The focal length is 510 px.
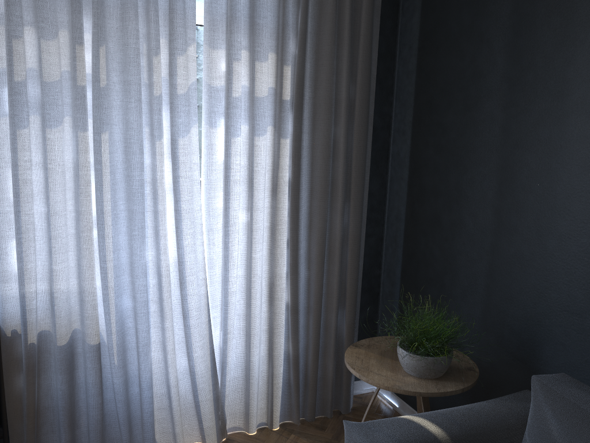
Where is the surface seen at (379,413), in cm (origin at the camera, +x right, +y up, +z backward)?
(50, -109, -303)

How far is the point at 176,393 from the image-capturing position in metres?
2.50

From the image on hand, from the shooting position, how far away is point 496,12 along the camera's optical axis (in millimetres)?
2275

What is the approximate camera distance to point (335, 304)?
2.82 metres

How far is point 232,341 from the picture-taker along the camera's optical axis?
2.63 metres

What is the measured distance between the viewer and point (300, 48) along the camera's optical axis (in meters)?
2.49

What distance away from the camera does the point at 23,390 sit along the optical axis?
2299mm

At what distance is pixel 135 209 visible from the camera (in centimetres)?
230

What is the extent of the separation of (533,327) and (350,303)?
3.29 ft

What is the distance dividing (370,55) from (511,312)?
57.2 inches

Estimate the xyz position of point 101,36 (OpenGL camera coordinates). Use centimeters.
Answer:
(-81, 81, -214)

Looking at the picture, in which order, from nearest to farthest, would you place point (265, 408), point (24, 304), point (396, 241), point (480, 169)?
point (24, 304) < point (480, 169) < point (265, 408) < point (396, 241)

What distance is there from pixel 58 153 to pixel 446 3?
1.98 meters

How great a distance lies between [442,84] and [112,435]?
94.4 inches

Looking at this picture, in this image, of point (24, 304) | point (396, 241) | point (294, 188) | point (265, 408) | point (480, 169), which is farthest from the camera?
point (396, 241)

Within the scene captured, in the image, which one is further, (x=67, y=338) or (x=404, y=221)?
(x=404, y=221)

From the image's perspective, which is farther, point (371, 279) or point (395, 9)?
point (371, 279)

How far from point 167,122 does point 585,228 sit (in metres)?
1.80

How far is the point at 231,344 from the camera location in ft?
8.60

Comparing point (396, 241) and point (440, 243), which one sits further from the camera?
point (396, 241)

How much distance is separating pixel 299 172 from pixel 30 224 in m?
1.26

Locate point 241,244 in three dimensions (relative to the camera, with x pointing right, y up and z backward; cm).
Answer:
(-27, -8, -260)

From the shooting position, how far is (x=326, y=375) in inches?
115
